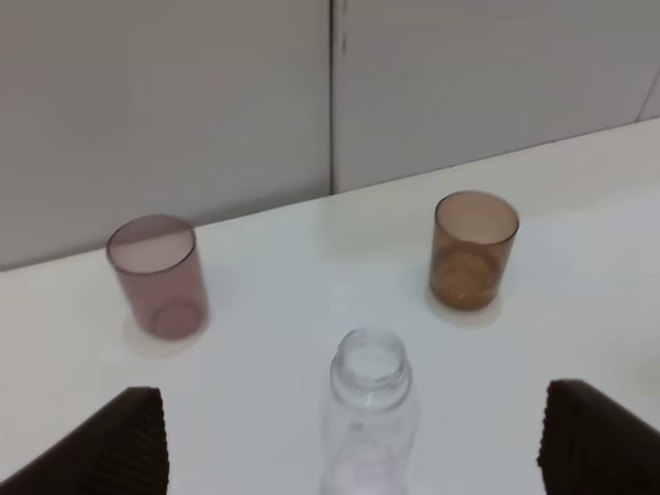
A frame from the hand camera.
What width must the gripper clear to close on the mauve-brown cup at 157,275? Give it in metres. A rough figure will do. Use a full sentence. The real width of the mauve-brown cup at 157,275 is roughly 0.06 m.
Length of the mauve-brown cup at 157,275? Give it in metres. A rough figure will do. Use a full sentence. A ruler laid along the mauve-brown cup at 157,275 would read about 0.10 m.
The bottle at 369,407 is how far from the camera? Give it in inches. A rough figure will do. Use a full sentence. The range from the camera to the bottle at 369,407 is 19 in.
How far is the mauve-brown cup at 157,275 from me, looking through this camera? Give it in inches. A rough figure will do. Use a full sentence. The camera sees the mauve-brown cup at 157,275 at a depth of 18 in.
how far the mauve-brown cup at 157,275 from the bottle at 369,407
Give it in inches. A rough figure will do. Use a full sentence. The distance from the mauve-brown cup at 157,275 to the bottle at 369,407 is 7 in.
